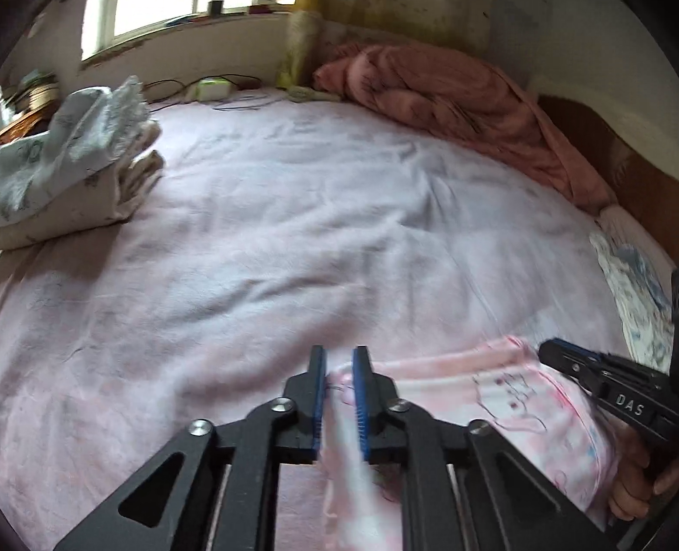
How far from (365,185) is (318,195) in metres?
0.07

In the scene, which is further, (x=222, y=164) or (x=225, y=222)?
(x=222, y=164)

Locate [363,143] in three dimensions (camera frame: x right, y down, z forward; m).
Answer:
(0.043, -0.235, 0.435)

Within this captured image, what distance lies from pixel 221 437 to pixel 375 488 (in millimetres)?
74

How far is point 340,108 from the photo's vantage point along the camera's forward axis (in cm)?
63.5

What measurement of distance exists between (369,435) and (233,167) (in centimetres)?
34.4

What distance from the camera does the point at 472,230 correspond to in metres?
0.29

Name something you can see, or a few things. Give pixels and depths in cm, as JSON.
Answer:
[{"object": "pants", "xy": [490, 412], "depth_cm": 12.3}, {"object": "salmon quilt", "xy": [446, 98], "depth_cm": 60.7}, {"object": "bed", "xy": [293, 237], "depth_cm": 22.4}]

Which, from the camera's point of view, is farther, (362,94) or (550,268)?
(362,94)

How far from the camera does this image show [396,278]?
0.697 ft

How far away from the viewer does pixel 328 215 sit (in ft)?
0.84

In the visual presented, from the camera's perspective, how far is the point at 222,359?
13.8 centimetres

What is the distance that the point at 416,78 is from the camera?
1.945ft

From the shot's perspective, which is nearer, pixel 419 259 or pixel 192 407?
pixel 192 407

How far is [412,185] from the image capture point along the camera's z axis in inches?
13.20

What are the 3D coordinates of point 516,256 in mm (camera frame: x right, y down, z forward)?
(218, -25, 277)

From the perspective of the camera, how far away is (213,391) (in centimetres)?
12.4

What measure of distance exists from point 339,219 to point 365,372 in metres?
0.18
